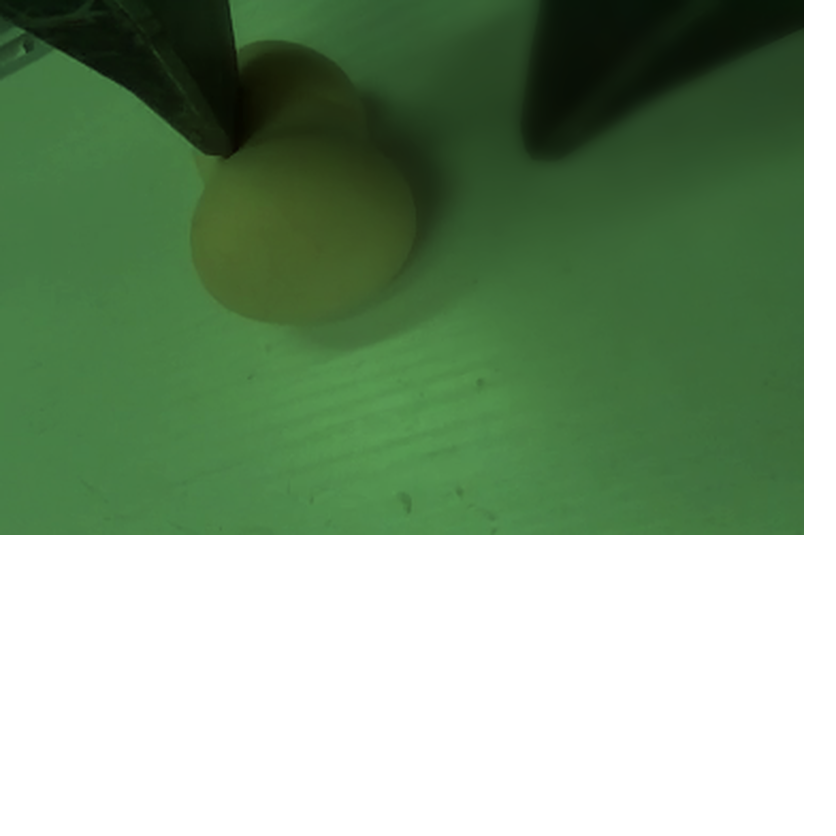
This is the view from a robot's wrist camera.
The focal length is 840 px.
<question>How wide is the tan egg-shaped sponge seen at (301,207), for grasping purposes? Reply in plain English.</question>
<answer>The tan egg-shaped sponge seen at (301,207): about 3.6cm.</answer>
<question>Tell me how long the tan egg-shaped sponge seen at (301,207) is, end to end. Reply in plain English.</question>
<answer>My estimate is 5.2cm.</answer>
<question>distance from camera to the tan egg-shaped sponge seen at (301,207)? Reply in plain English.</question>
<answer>I'd estimate 13.3cm.</answer>
